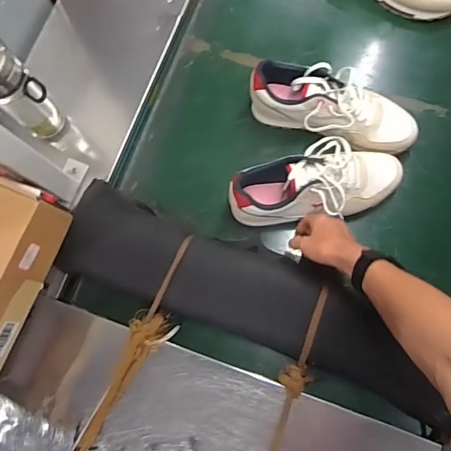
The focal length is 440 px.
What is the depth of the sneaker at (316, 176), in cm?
73.0
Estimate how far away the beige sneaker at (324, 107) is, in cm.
75.5
